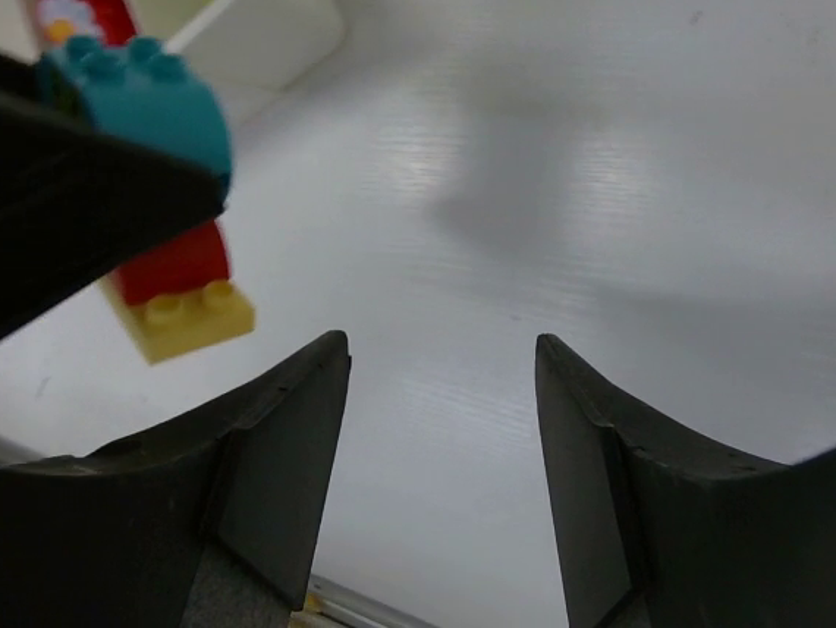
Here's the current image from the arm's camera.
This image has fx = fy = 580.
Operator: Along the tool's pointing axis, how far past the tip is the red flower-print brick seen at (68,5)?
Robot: ~24.0 cm.
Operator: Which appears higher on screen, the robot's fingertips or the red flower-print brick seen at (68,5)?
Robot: The red flower-print brick seen at (68,5).
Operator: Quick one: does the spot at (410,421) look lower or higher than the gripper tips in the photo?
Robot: Lower.
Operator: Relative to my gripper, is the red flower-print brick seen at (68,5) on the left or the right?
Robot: Left.
